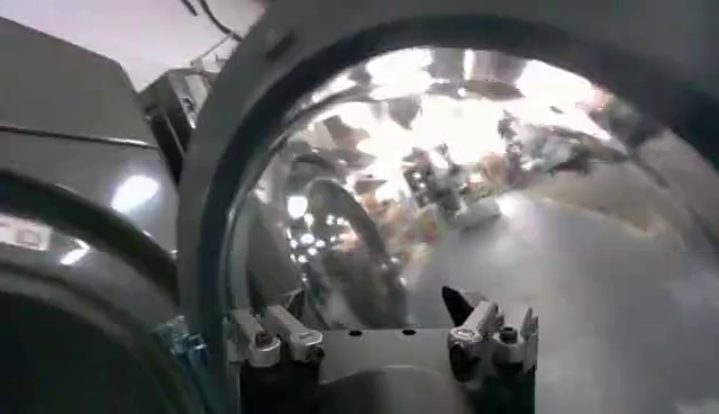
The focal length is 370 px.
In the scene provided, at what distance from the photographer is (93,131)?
16.33 inches

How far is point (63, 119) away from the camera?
39.1 centimetres

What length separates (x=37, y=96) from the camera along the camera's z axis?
1.241ft

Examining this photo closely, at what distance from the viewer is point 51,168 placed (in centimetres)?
35.2

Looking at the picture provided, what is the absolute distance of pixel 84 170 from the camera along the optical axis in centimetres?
37.9

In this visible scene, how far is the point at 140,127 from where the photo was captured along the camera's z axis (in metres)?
0.470

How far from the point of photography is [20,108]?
0.358 metres

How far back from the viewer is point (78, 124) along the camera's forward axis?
40.2cm

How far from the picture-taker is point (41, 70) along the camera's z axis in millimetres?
395
